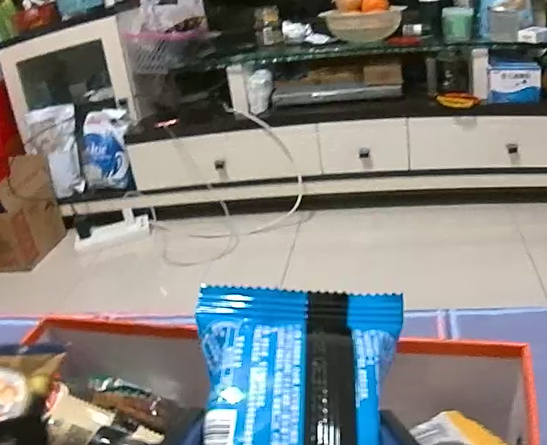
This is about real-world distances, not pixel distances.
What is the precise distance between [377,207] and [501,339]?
3.718 feet

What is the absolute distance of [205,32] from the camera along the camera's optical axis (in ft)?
5.37

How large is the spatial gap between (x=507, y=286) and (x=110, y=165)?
1.18 m

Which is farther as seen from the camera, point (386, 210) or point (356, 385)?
point (386, 210)

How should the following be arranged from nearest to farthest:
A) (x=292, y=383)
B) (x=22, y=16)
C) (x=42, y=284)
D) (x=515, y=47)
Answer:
1. (x=292, y=383)
2. (x=515, y=47)
3. (x=42, y=284)
4. (x=22, y=16)

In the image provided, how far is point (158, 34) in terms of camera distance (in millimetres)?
1522

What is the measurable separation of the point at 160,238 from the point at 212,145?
30.3 centimetres

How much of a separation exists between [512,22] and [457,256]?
0.66 m

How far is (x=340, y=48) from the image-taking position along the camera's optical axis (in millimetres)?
1405

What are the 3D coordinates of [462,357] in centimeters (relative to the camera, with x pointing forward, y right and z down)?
(23.7, 8.9, 6.2)

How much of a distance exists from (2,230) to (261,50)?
913 mm

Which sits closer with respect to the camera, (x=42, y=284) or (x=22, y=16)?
(x=42, y=284)

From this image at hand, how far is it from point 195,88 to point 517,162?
3.292 ft

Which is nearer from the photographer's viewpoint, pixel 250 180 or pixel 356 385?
pixel 356 385

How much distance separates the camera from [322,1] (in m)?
1.55

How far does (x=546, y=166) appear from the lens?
1330 millimetres

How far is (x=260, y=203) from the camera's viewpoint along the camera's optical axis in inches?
61.96

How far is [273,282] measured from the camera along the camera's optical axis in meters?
1.25

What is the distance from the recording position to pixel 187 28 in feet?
5.21

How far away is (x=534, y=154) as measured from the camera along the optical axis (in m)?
1.32

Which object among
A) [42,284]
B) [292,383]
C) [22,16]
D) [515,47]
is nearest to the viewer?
[292,383]

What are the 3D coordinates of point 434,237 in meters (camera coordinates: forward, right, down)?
(1.312, 0.402, 0.032)

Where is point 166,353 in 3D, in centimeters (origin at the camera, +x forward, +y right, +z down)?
(29.5, -6.1, 7.3)
